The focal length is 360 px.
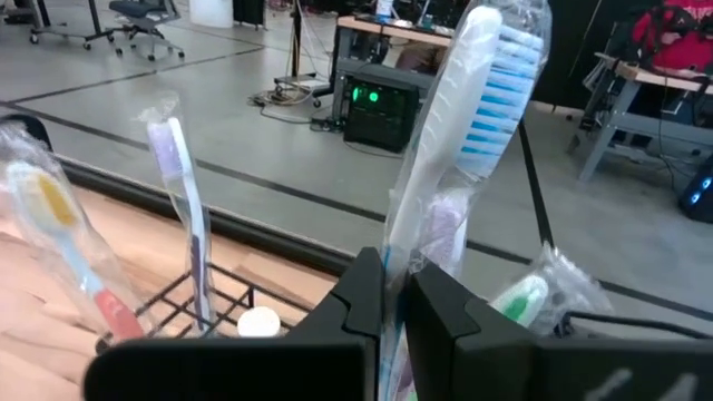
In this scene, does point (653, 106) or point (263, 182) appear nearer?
point (263, 182)

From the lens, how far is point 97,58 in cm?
367.8

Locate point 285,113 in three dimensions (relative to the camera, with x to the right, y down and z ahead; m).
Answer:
(-0.632, -0.795, 3.238)

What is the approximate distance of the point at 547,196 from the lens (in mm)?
2595

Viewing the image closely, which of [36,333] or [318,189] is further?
[318,189]

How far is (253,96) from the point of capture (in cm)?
348.9

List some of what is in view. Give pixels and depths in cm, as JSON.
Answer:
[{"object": "white blue-bristled wrapped toothbrush", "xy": [468, 100], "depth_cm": 6.9}]

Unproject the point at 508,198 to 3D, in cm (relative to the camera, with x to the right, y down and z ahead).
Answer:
(104.3, -2.0, 247.3)

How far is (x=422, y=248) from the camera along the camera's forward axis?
81 millimetres

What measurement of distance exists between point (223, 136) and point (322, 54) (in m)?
2.048

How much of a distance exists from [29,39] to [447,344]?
17.751 ft

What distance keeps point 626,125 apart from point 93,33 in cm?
530.8

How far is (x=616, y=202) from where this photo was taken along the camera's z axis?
8.751 ft

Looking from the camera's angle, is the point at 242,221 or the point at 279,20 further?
the point at 279,20

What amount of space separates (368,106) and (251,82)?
5.418 ft

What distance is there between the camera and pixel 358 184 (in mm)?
2353

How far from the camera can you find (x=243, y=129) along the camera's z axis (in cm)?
282.7

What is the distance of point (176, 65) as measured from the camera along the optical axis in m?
3.919
